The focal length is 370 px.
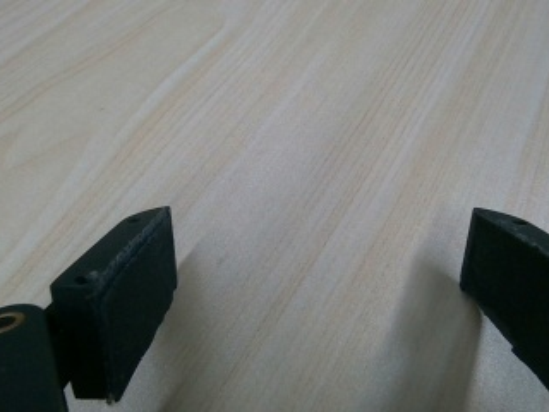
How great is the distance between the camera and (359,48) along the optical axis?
148mm

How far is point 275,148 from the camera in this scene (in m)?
0.125

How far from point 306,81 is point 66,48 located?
9.7cm

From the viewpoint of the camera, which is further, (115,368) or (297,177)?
(297,177)

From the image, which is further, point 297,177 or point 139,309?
point 297,177

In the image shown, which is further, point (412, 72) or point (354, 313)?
point (412, 72)

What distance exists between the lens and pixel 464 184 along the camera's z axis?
0.385 ft

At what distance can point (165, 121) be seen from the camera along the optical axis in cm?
13.2

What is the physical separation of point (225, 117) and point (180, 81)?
0.025m

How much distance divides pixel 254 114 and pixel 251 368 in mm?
83

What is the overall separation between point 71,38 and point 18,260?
9.5 cm

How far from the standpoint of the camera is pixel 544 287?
0.219ft

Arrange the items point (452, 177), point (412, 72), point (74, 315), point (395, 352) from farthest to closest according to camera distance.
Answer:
point (412, 72)
point (452, 177)
point (395, 352)
point (74, 315)

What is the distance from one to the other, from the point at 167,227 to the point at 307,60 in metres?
0.093

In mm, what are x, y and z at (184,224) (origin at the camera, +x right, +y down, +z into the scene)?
(-27, 5, 113)

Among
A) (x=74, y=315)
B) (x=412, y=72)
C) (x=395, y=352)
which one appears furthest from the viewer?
(x=412, y=72)

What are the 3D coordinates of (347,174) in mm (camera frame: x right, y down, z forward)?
(24, -10, 120)

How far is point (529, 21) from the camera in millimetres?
156

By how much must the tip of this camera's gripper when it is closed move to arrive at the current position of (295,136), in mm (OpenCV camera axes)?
(-6, -31, 15)

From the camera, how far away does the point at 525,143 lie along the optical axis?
12.5 centimetres

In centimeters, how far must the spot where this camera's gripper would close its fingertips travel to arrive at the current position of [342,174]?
2.1

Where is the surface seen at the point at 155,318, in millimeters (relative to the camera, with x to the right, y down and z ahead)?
(-25, 24, 80)

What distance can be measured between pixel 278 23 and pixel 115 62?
2.66 inches

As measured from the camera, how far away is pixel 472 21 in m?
0.156

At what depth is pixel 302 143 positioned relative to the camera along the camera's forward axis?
0.126 meters

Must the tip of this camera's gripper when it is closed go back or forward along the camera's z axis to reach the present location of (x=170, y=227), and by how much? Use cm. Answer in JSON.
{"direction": "back", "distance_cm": 2.5}

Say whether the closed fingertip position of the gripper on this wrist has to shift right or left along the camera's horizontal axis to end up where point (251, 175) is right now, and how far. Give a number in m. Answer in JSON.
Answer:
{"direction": "left", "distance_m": 0.021}
